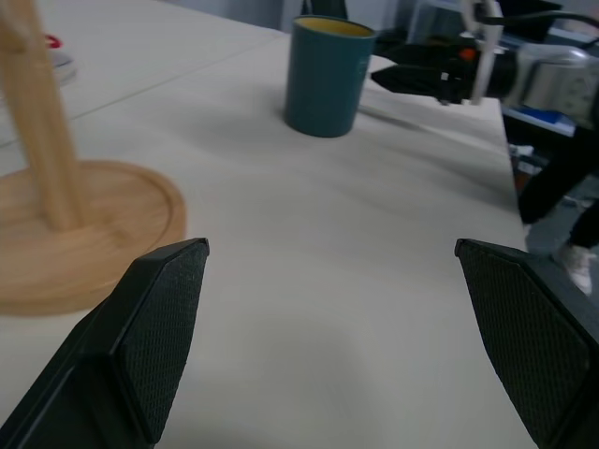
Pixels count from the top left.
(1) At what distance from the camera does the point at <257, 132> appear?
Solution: 363 mm.
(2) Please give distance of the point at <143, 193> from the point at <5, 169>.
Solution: 111 mm.
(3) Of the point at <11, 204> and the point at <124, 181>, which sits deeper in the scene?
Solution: The point at <124, 181>.
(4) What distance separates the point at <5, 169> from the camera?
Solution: 265 mm.
